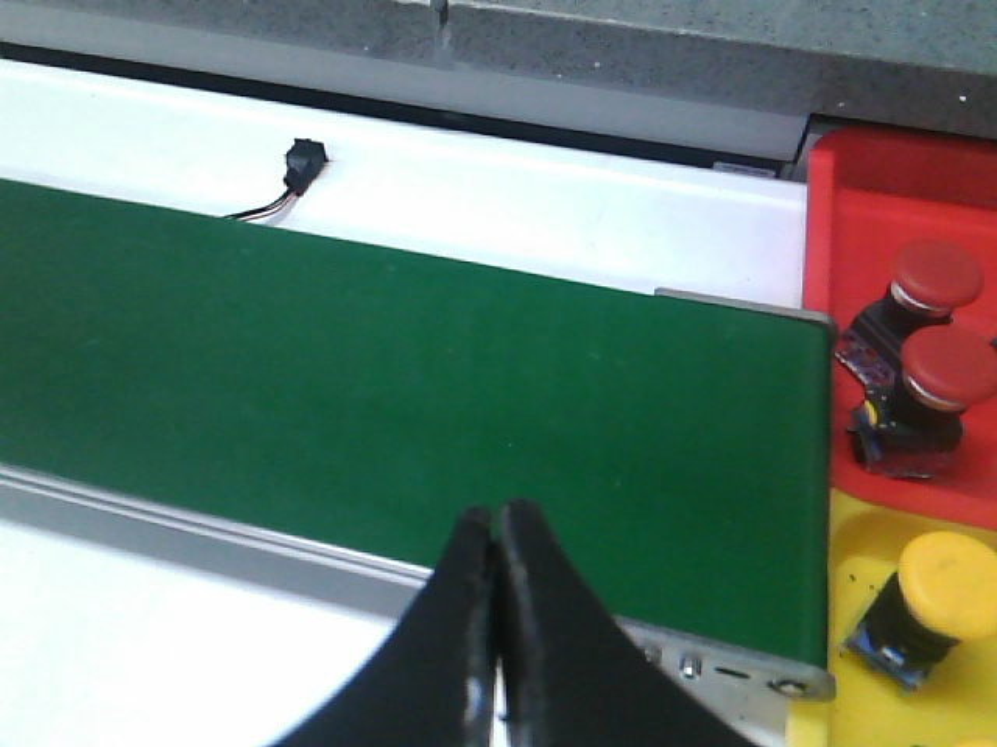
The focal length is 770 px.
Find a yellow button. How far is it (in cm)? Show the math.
Position in the image: (946, 567)
Endpoints: (947, 533), (947, 635)
Size in pixels = 635 - 533 = 102 px
Actual size: about 3.4 cm
Distance from the camera = focal length * actual size / size in pixels = 770 * 3.4 / 102 = 25.7 cm
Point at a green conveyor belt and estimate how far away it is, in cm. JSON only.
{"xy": [340, 392], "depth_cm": 31.8}
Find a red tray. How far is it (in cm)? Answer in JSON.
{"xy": [888, 187], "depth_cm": 46.9}
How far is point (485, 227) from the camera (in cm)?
46.9
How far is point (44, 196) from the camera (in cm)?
39.1
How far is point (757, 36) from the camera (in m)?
0.415
